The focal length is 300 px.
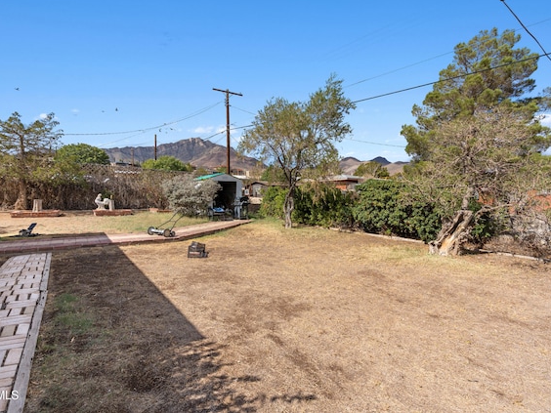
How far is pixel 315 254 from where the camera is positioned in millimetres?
7766

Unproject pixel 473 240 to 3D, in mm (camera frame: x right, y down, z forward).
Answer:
(5487, 955, 8532)

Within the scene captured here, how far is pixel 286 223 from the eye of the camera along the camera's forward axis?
37.9ft

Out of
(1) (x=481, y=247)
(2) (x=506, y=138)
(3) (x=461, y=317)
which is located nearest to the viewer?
(3) (x=461, y=317)

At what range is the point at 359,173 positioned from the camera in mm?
36303

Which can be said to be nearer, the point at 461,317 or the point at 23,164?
the point at 461,317

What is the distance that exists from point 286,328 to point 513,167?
253 inches

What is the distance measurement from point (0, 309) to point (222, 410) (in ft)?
11.1

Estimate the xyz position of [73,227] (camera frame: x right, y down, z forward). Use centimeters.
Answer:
(-714, 76, 1026)

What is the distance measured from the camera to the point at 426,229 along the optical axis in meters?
8.79

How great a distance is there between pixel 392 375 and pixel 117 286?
13.8ft

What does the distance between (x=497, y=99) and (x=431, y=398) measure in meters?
19.6

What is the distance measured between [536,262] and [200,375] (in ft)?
26.4

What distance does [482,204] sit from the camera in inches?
308

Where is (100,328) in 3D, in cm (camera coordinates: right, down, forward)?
(-201, 140, 334)

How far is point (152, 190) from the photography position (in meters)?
17.0

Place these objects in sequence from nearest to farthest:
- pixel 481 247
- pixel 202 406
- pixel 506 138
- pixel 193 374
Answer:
pixel 202 406 < pixel 193 374 < pixel 506 138 < pixel 481 247

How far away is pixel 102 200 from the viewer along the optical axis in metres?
15.4

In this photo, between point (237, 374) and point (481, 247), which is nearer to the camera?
point (237, 374)

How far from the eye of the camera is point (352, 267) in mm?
6589

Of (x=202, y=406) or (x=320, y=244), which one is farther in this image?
(x=320, y=244)

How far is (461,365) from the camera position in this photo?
2.98 meters

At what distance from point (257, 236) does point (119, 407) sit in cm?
798
